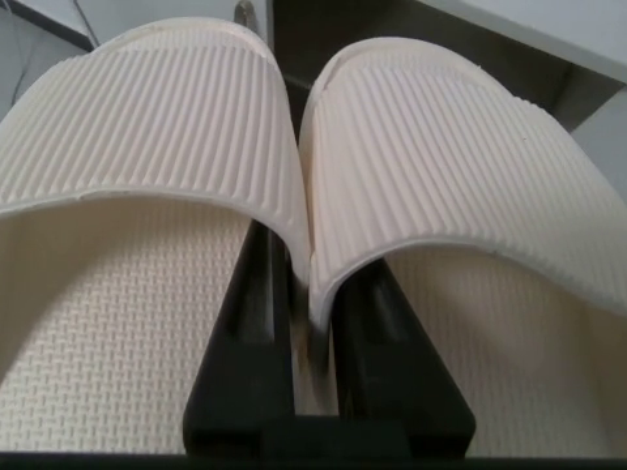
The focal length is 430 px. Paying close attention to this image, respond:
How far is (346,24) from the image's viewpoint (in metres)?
0.601

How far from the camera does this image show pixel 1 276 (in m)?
0.162

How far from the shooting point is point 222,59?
17.2 centimetres

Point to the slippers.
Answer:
(160, 170)

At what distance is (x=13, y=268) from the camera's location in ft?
0.525

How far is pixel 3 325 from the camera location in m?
0.164
